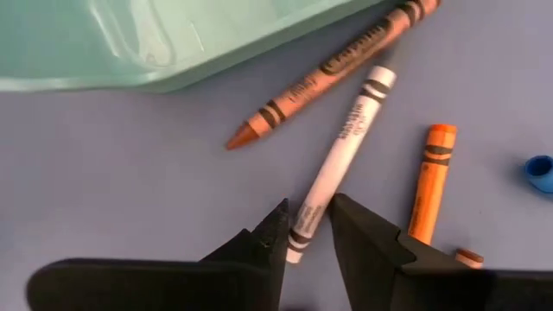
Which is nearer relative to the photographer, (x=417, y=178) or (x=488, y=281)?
(x=488, y=281)

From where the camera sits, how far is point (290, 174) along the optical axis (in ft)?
0.342

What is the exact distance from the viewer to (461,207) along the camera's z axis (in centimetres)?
10.6

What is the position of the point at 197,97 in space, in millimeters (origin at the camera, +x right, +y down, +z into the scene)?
(-30, -22, 102)

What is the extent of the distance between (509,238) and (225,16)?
13.5 centimetres

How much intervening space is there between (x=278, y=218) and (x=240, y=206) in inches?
1.12

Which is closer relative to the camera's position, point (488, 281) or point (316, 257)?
point (488, 281)

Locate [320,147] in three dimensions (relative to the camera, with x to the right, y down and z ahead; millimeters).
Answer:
(15, -4, 103)

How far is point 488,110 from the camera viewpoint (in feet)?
0.337

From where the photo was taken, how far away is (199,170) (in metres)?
0.104

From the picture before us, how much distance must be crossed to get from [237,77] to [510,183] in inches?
4.34

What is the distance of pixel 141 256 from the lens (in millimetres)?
107

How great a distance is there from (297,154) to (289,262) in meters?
0.040

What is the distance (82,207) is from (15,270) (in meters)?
0.037

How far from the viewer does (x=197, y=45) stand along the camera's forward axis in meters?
0.098

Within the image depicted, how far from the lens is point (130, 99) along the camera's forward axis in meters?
0.102

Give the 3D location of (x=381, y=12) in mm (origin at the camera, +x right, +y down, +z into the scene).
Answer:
(37, -52, 99)

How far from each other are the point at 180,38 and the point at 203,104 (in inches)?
0.95

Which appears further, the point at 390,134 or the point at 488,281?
the point at 390,134

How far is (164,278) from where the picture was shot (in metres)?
0.035

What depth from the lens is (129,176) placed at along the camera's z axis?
104 mm
